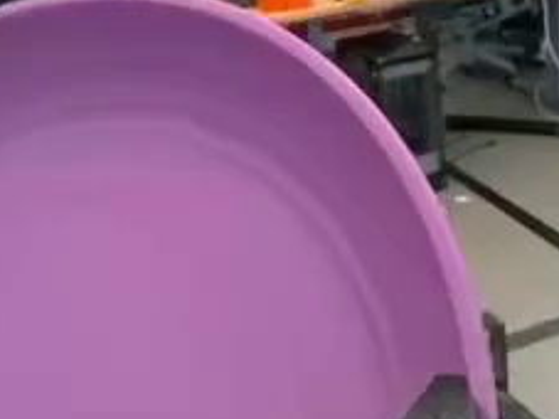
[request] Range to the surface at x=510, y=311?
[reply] 2.08 meters
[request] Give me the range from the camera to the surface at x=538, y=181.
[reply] 2.76 meters
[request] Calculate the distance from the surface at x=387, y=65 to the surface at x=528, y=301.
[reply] 1.05 meters
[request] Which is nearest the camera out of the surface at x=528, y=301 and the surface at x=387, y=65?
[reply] The surface at x=528, y=301
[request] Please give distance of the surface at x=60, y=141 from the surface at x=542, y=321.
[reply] 2.01 meters
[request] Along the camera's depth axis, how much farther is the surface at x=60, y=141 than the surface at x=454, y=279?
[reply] 0.07 meters
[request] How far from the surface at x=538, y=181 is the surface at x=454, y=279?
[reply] 2.81 meters
